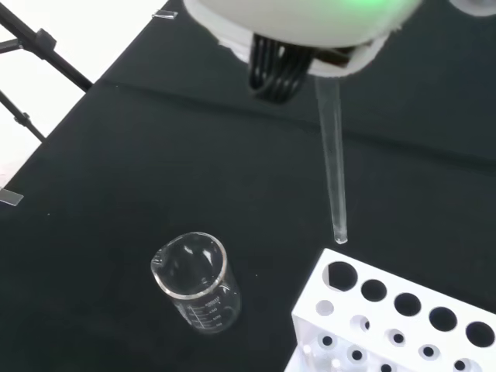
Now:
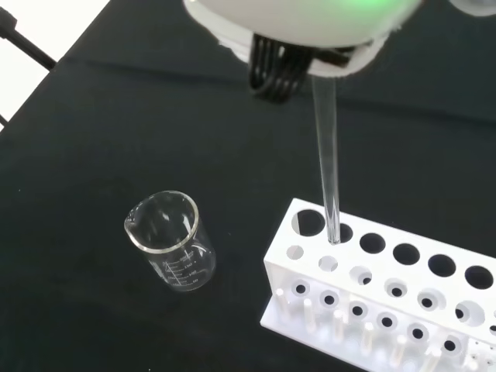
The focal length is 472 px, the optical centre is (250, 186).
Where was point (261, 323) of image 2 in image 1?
out of view
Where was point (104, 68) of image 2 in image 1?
[138, 94]
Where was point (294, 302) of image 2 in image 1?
[320, 356]
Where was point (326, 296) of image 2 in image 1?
[354, 351]
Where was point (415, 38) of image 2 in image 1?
[456, 77]
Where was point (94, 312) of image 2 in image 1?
[116, 349]
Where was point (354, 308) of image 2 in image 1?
[383, 366]
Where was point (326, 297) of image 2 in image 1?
[354, 352]
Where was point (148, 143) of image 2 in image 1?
[178, 174]
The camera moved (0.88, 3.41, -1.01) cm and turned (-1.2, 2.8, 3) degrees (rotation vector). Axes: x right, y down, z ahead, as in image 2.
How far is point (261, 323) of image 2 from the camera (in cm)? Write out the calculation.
Match in image 1: out of view, so can't triangulate
Depth ~ 47.6 cm
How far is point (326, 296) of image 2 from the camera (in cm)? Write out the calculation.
Match in image 1: (354, 351)
Lens distortion: small
With the camera's turn undone = (354, 351) rotated by (1.2, -2.8, -3) degrees = (337, 333)
Shift in y = 333 - 296 = 37 px
Pixels from centre = 333 - 186 = 147 px
Depth = (focal length * move down - pixels from centre * move ahead) / shift = (472 * 3.41 - 147 * (-1.01)) / 37 = (1609.52 - (-148.47)) / 37 = 1757.99 / 37 = 47.5 cm
